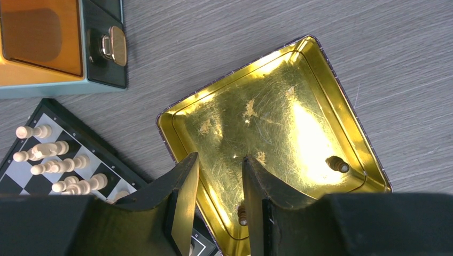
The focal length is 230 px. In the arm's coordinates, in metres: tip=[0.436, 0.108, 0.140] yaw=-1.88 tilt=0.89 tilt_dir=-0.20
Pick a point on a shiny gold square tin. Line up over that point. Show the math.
Shiny gold square tin: at (272, 113)
Going straight down, the gripper lands at: (234, 147)
Offset right in the image ≈ 0.043 m
Offset up in the image ≈ 0.039 m
Image right, in the arm's axes = (cos(yaw), sin(yaw)) = (cos(-1.88), sin(-1.88)) = (-0.304, -0.953)
Image up, in the arm's axes = (-sin(yaw), cos(yaw)) = (0.953, -0.304)
Move = offset right × image right + offset up × image up = 0.043 × (-0.304, -0.953) + 0.039 × (0.953, -0.304) = (0.024, -0.053) m
New position = tip + move = (0.436, 0.108) + (0.024, -0.053) = (0.460, 0.055) m
Distance to move = √(0.024² + (-0.053)²) = 0.058 m
Lined up to begin with (within 0.02 m)? 0.058 ≥ 0.02, so no
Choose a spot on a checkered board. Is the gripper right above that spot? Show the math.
Checkered board: at (19, 183)
Going straight down, the gripper lands at: (234, 147)
Offset right in the image ≈ -0.271 m
Offset up in the image ≈ -0.048 m
Image right, in the arm's axes = (cos(yaw), sin(yaw)) = (cos(-1.88), sin(-1.88)) = (-0.304, -0.953)
Image up, in the arm's axes = (-sin(yaw), cos(yaw)) = (0.953, -0.304)
Move = offset right × image right + offset up × image up = -0.271 × (-0.304, -0.953) + (-0.048) × (0.953, -0.304) = (0.037, 0.273) m
New position = tip + move = (0.436, 0.108) + (0.037, 0.273) = (0.473, 0.381) m
Distance to move = √(0.037² + 0.273²) = 0.275 m
Lined up (within 0.02 m)? 0.275 ≥ 0.02, so no
